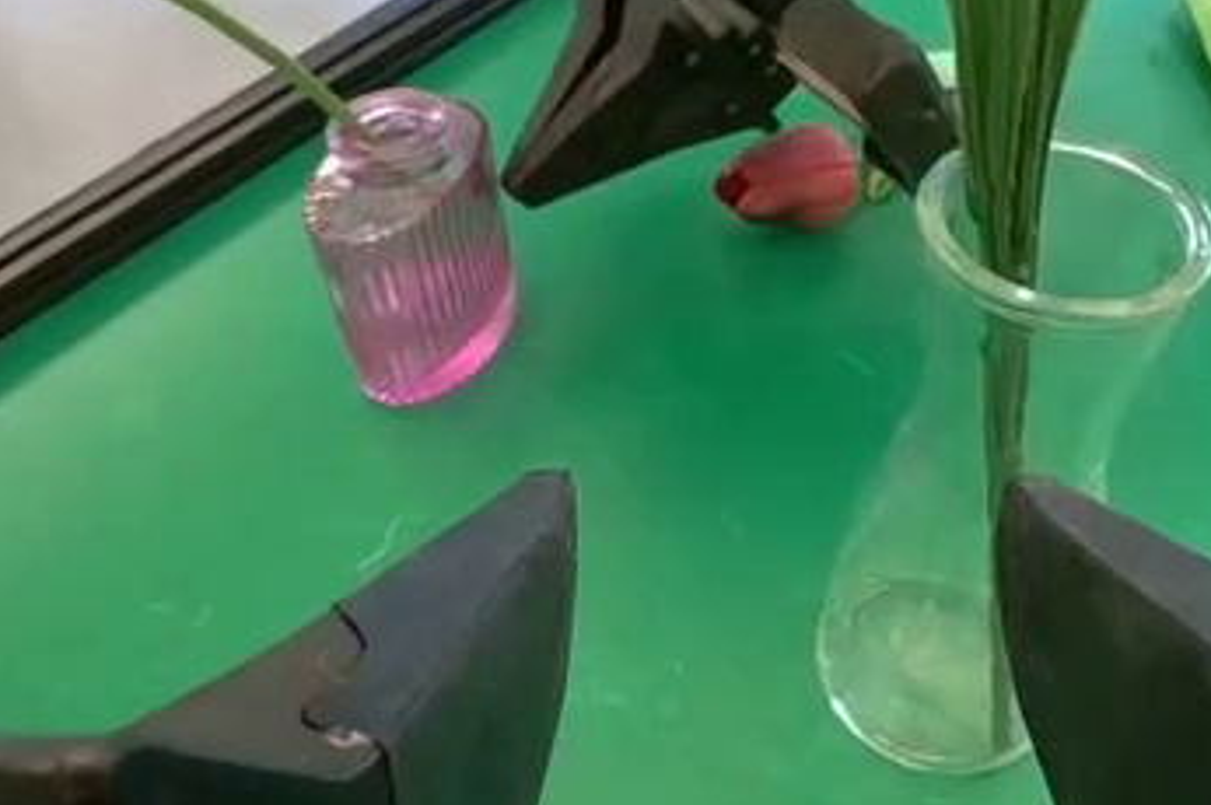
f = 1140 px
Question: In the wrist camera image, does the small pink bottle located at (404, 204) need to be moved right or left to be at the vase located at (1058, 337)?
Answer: right

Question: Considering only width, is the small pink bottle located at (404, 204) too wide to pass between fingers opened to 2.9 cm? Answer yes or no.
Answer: yes

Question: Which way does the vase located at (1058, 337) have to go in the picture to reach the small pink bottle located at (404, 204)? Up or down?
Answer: up

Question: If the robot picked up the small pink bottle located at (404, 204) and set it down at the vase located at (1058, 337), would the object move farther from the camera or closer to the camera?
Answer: closer

